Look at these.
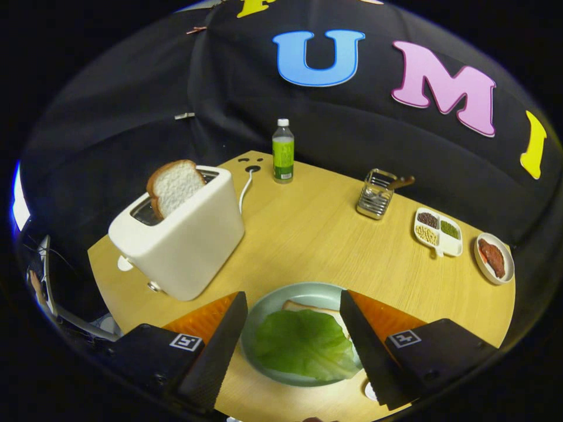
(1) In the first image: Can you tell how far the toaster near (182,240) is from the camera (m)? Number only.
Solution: 0.230
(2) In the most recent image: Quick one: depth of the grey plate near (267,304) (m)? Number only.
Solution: 0.257
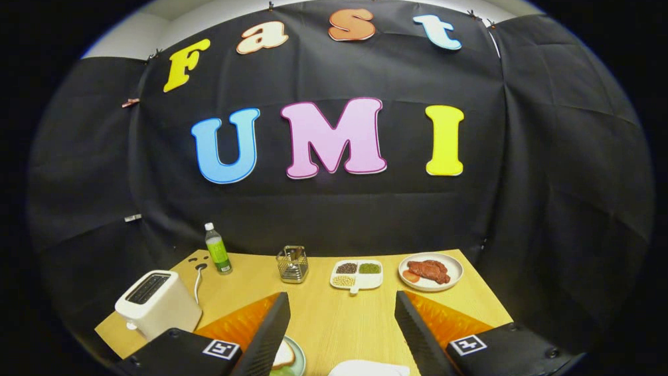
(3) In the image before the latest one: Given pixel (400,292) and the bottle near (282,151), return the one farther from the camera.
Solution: bottle near (282,151)
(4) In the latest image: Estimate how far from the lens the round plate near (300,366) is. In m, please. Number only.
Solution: 0.274
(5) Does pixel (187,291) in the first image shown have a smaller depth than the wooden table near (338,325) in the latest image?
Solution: Yes
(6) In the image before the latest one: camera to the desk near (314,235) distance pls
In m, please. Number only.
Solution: 0.410
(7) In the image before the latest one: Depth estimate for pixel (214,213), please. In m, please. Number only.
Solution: 0.285
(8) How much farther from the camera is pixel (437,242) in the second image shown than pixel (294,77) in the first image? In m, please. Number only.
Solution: 0.258
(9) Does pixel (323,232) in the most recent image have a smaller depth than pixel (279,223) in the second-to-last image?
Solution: No
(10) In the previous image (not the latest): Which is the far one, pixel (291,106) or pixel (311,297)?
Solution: pixel (291,106)
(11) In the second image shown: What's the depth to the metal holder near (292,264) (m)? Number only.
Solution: 0.621
